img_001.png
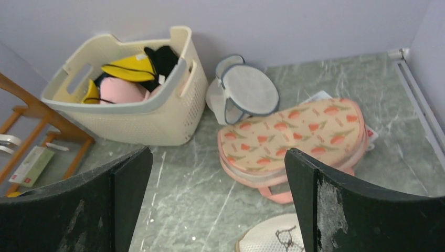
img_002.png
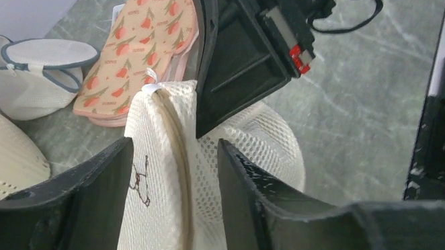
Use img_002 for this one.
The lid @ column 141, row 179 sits 204 mm from the camera.
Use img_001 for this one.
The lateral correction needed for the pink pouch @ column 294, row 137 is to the right.
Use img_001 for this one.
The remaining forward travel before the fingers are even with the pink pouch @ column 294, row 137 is 230 mm.
